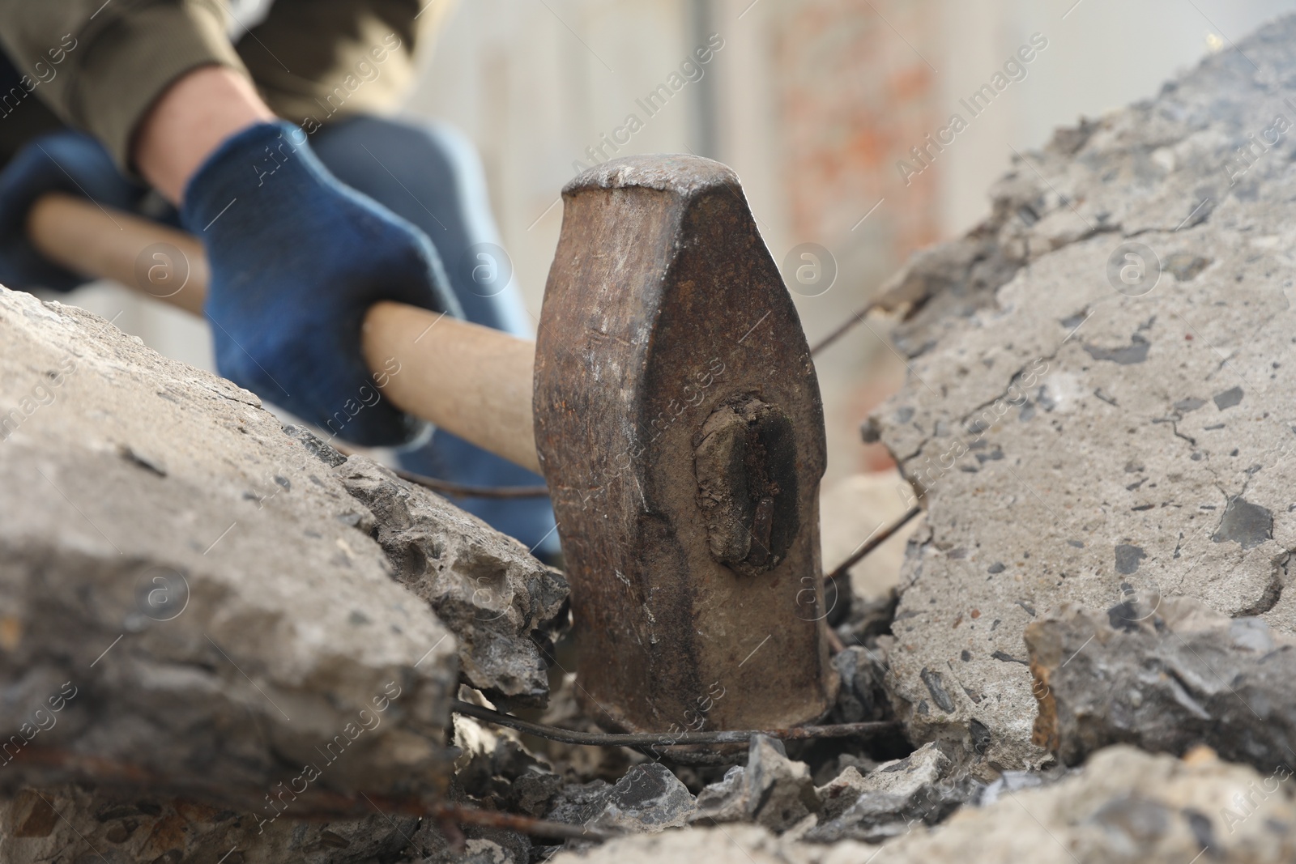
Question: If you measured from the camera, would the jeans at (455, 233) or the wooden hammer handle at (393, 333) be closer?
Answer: the wooden hammer handle

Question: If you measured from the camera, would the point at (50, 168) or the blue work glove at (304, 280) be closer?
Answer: the blue work glove at (304, 280)

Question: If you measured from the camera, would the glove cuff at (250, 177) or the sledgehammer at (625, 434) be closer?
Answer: the sledgehammer

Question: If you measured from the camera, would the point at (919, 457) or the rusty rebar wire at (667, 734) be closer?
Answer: the rusty rebar wire at (667, 734)

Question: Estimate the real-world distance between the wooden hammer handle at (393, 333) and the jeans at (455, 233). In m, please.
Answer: approximately 0.230 m

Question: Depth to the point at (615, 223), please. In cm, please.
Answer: approximately 51.1 cm

